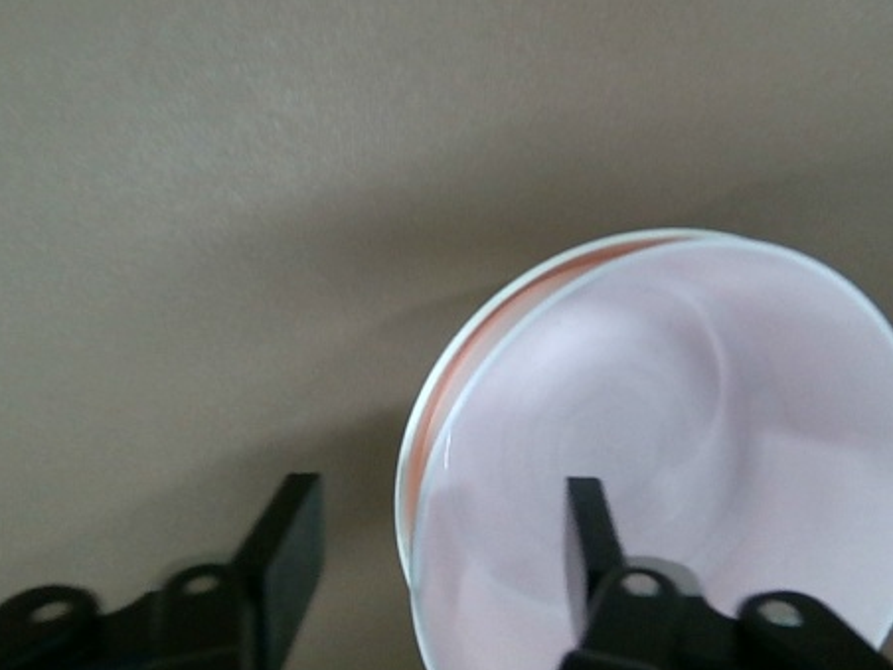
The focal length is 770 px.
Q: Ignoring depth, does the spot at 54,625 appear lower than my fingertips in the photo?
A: yes
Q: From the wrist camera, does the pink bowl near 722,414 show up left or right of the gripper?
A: right
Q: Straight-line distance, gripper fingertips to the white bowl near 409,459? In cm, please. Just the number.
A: 2.7
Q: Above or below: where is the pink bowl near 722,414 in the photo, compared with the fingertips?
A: above
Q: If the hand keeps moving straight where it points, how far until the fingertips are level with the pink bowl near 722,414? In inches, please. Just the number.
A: 2.0
